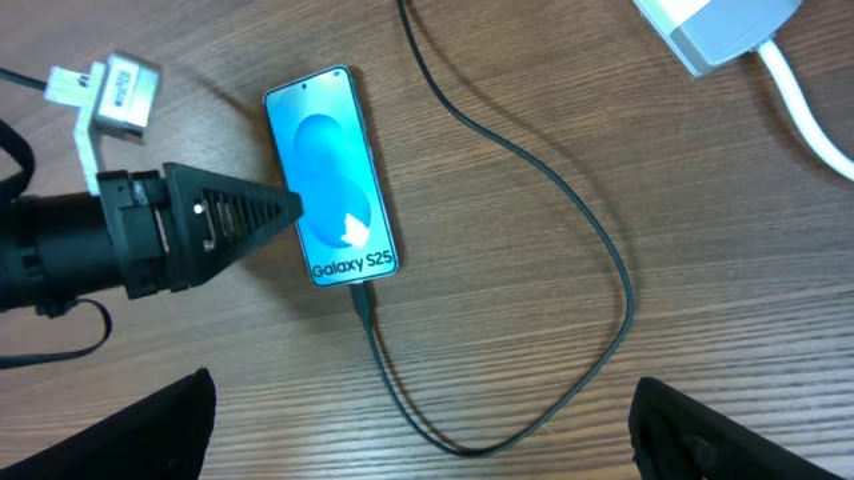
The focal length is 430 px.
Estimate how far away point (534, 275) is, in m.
0.287
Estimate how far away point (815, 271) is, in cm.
24.9
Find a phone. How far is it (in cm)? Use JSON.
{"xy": [315, 119], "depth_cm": 29.8}
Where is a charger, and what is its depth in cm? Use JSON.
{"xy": [713, 31], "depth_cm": 22.3}
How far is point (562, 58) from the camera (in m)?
0.265
